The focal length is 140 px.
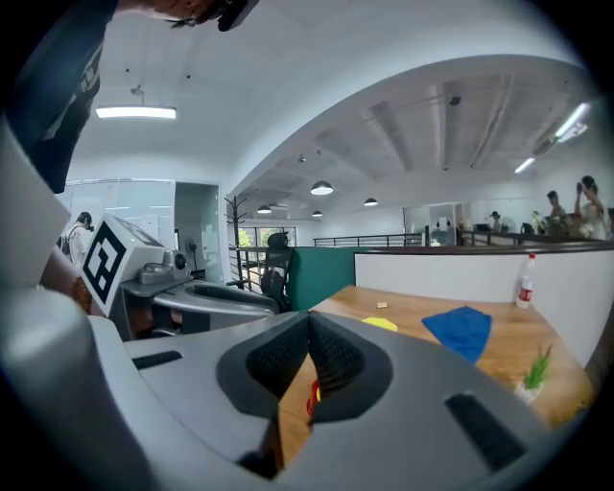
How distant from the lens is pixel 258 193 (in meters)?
5.134

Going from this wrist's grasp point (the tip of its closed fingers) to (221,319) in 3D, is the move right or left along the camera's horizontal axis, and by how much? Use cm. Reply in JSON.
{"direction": "left", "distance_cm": 5.7}

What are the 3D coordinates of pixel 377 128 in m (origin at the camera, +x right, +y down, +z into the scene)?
(1.495, -2.541, 2.527)

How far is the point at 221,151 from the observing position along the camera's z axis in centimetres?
251.8

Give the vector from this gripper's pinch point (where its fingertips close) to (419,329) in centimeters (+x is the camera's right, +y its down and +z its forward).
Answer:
(37.2, 23.6, 26.2)

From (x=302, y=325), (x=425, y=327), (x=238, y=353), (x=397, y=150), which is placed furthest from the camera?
(x=397, y=150)

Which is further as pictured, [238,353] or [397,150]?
[397,150]

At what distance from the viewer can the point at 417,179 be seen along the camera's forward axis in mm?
4097

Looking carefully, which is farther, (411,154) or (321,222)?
(321,222)

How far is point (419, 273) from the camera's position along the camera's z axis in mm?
590

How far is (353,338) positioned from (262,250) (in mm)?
1914

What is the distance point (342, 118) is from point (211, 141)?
9.573ft

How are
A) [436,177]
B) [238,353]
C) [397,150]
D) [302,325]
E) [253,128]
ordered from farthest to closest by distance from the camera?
[436,177] → [397,150] → [253,128] → [302,325] → [238,353]

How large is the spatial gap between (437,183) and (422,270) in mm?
5290

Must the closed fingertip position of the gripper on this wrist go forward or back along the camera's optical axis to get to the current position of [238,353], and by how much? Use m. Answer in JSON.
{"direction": "back", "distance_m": 0.058}

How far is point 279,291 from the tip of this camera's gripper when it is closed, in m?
1.213

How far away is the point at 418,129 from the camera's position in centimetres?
233.0

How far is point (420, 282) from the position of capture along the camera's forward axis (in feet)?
1.929

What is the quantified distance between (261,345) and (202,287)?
11.8 cm

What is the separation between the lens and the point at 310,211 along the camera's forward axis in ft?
18.468

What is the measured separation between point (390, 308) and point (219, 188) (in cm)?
331.3

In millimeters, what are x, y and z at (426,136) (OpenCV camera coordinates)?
(2842, -2591, 2462)

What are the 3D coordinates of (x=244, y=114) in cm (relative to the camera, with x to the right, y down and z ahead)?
(-121.0, -236.2, 200.1)

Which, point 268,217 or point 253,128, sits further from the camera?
point 268,217

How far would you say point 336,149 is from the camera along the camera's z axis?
3.385 m

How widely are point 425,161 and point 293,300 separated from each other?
5.374 metres

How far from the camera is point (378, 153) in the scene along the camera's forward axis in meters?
3.502
